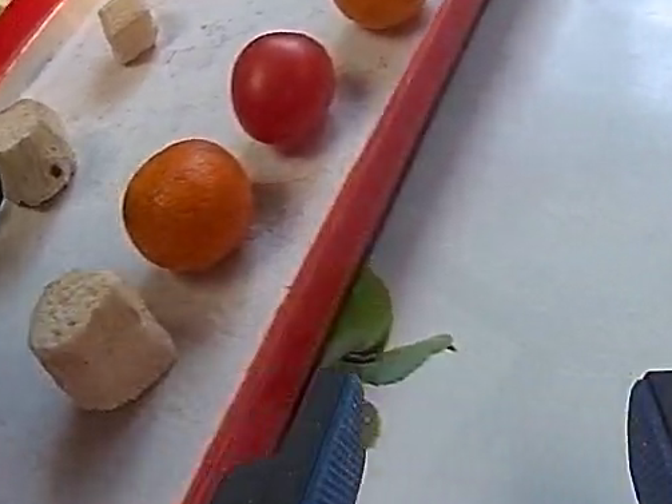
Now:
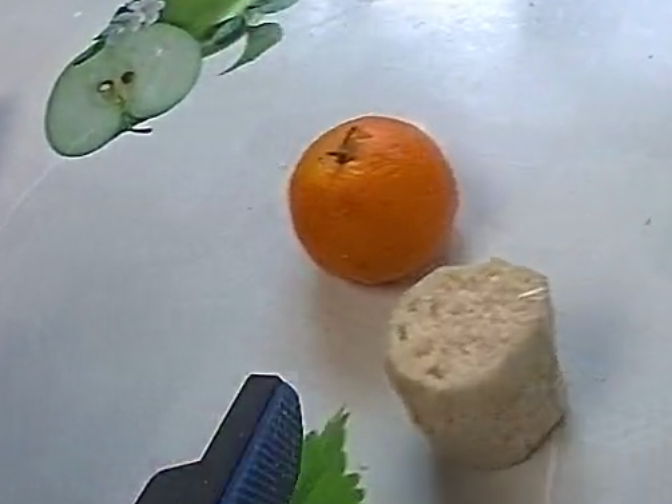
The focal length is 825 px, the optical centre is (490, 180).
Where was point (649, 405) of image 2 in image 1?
out of view
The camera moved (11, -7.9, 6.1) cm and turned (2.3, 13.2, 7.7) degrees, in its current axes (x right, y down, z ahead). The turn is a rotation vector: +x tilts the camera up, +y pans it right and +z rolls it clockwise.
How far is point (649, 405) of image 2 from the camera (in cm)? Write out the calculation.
Match in image 1: out of view, so can't triangulate
Depth by eye ~ 15.0 cm
